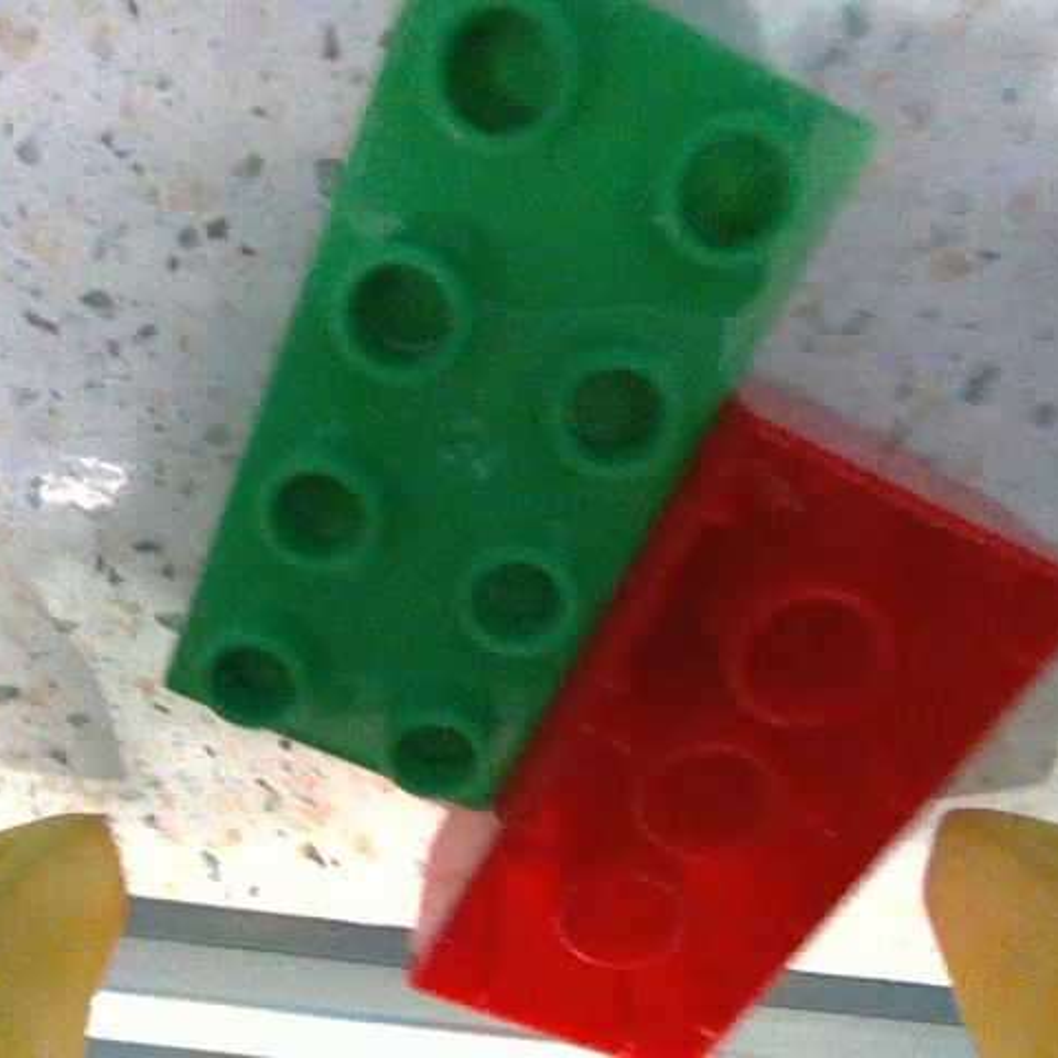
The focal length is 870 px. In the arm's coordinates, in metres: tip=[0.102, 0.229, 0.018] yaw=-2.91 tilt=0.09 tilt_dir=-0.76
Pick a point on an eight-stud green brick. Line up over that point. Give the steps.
Eight-stud green brick: pixel (508, 397)
Spot straight below the gripper: (523, 858)
Gap right in the picture: about 0.000 m
Gap up in the picture: about 0.051 m
Picture right, in the arm's axes = (cos(yaw), sin(yaw)) = (cos(-2.91), sin(-2.91)) = (-0.973, -0.230)
Picture up, in the arm's axes = (-sin(yaw), cos(yaw)) = (0.230, -0.973)
Move = gap right * picture right + gap up * picture up = 0.000 * (-0.973, -0.230) + 0.051 * (0.230, -0.973) = (0.012, -0.050) m
New position = tip + move = (0.102, 0.229) + (0.012, -0.050) = (0.114, 0.179) m
Distance to move = sqrt(0.012^2 + (-0.050)^2) = 0.051 m
Lined up to begin with (within 0.02 m)? 0.051 >= 0.02, so no
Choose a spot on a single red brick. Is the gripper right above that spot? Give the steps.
Single red brick: pixel (750, 752)
Spot straight below the gripper: (523, 858)
Gap right in the picture: about 0.020 m
Gap up in the picture: about 0.021 m
Picture right, in the arm's axes = (cos(yaw), sin(yaw)) = (cos(-2.91), sin(-2.91)) = (-0.973, -0.230)
Picture up, in the arm's axes = (-sin(yaw), cos(yaw)) = (0.230, -0.973)
Move = gap right * picture right + gap up * picture up = 0.020 * (-0.973, -0.230) + 0.021 * (0.230, -0.973) = (-0.015, -0.025) m
New position = tip + move = (0.102, 0.229) + (-0.015, -0.025) = (0.087, 0.204) m
Distance to move = sqrt((-0.015)^2 + (-0.025)^2) = 0.029 m
Lined up (within 0.02 m)? 0.029 >= 0.02, so no
